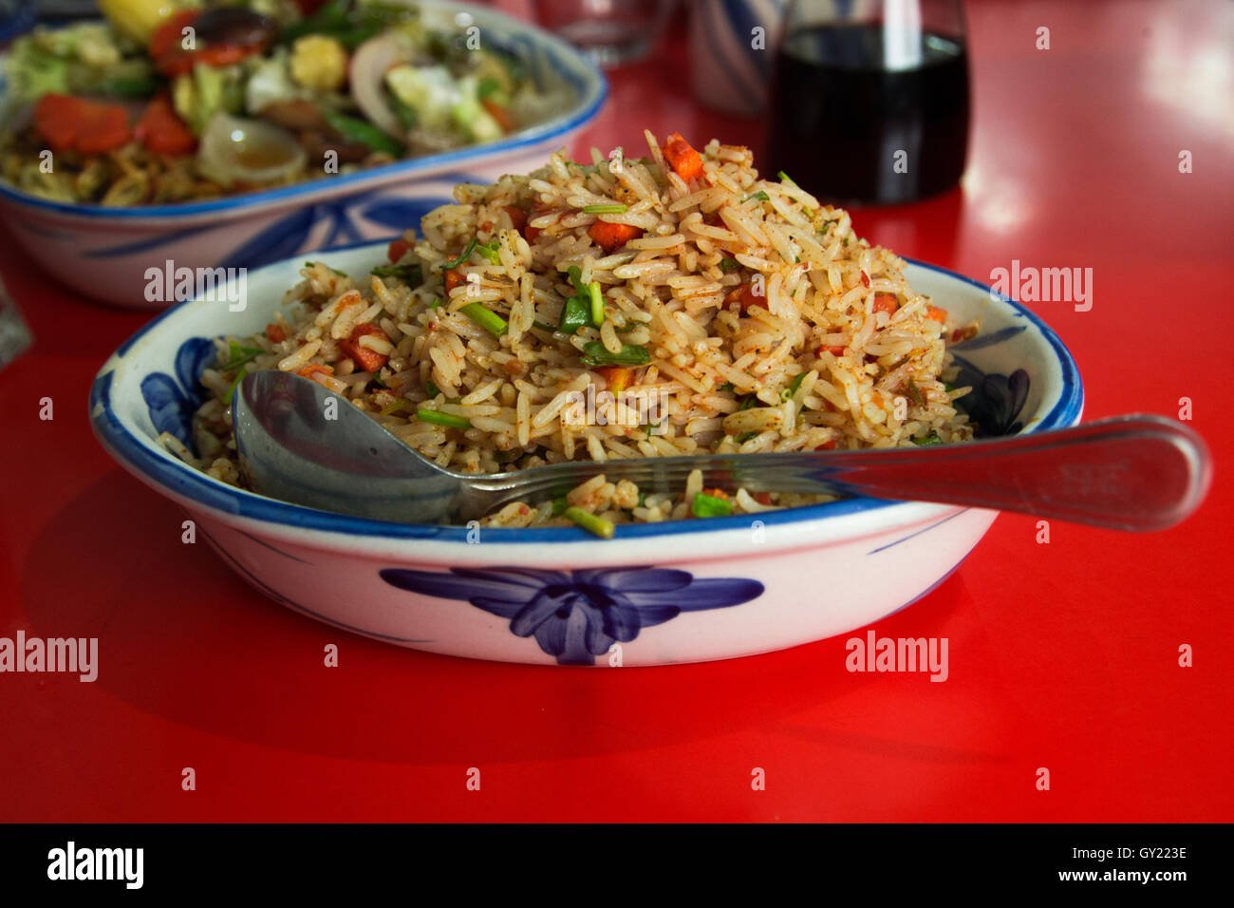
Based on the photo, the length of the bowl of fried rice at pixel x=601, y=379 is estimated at 21.3 cm.
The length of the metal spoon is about 20.0 cm.
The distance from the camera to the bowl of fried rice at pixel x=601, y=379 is 38.9 cm.
